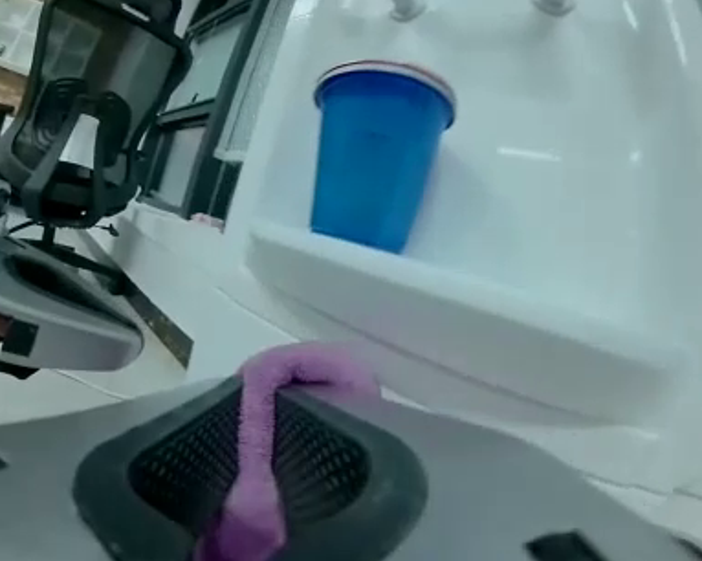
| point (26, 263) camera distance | 9 cm |
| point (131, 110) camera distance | 59 cm |
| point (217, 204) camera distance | 125 cm |
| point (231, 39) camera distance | 122 cm |
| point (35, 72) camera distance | 29 cm |
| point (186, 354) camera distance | 68 cm |
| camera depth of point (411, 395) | 13 cm |
